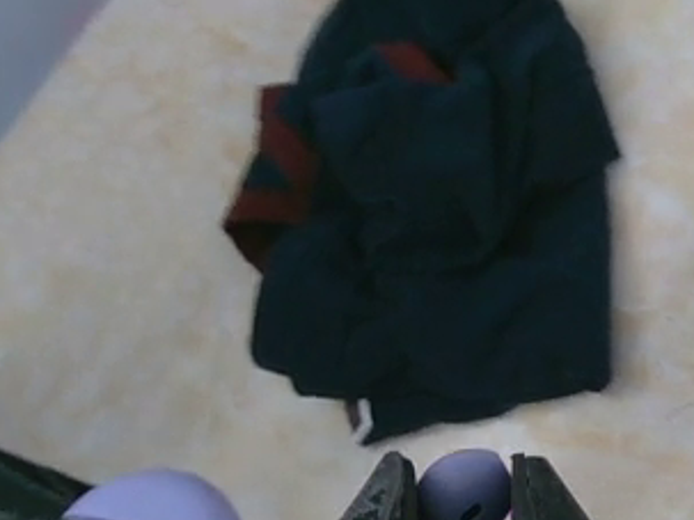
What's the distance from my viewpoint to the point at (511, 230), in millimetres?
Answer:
~396 millimetres
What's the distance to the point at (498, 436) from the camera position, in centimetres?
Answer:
~39.0 centimetres
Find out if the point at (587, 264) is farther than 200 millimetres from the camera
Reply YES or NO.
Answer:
YES
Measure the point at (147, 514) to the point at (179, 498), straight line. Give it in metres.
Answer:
~0.008 metres
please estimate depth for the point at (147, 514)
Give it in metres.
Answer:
~0.215 metres
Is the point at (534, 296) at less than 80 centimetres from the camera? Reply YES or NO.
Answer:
YES
